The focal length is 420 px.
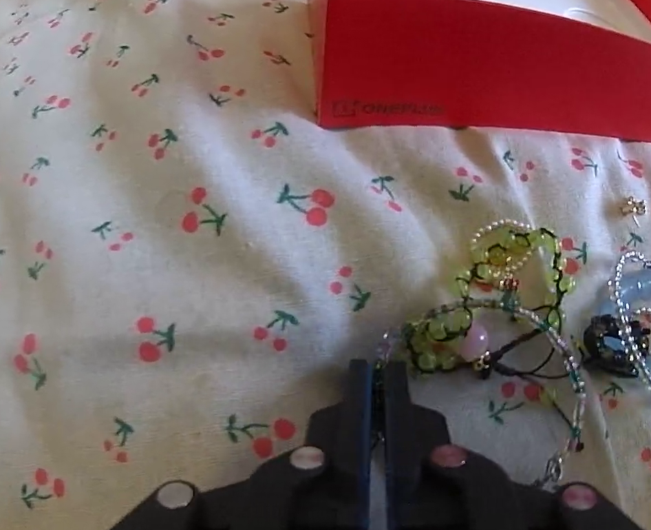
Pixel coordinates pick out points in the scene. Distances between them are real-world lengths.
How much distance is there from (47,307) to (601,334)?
7.10 inches

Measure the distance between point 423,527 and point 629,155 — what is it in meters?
0.182

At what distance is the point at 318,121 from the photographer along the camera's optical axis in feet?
0.479

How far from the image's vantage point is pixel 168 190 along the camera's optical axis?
13.1 centimetres

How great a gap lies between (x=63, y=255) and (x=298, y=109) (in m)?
0.097

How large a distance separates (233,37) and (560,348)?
6.96 inches

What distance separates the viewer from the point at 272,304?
120 mm

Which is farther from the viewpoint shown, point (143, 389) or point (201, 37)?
point (201, 37)

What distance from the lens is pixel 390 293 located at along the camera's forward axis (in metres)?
0.126

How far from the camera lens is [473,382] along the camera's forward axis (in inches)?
4.60

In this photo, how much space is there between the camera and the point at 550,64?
12.2cm

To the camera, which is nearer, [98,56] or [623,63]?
[623,63]

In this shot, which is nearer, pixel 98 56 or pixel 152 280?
pixel 152 280

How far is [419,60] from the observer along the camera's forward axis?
0.404ft

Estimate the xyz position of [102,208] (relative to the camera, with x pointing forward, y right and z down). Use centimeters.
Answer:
(13.0, -7.6, -1.9)

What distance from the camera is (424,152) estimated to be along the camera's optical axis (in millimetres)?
145

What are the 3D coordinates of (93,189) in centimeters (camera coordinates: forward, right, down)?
(13.2, -8.2, -2.6)
